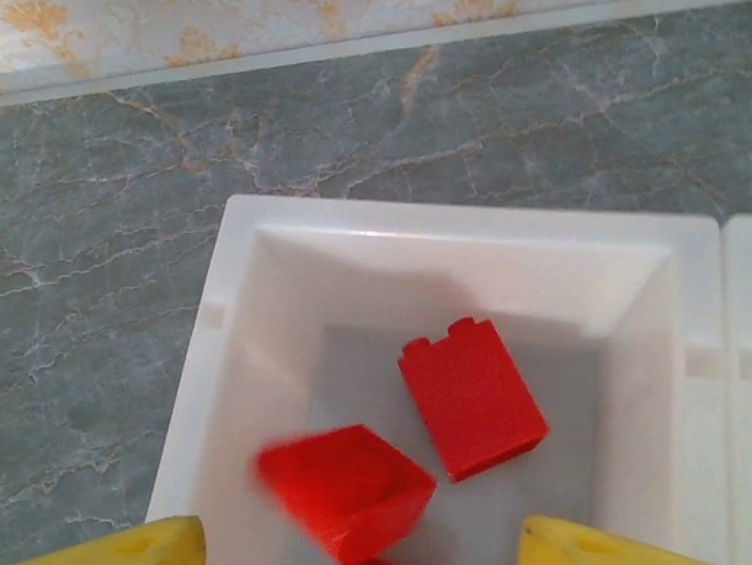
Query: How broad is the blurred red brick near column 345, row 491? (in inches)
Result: Approximately 1.6 inches.
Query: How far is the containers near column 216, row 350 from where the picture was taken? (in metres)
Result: Approximately 0.140 metres.
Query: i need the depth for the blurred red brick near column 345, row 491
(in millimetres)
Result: Approximately 140 millimetres.
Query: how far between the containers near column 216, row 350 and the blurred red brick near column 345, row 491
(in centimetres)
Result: Approximately 4.7 centimetres.
